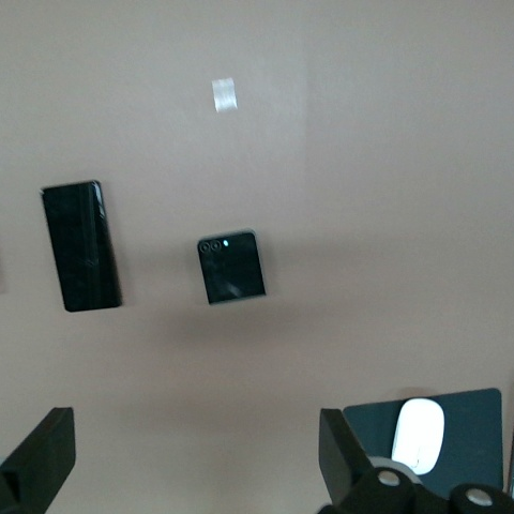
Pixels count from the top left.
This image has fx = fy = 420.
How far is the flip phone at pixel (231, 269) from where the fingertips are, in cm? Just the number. 34.8
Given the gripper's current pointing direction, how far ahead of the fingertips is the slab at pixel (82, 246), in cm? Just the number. 34.6
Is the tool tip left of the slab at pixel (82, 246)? No
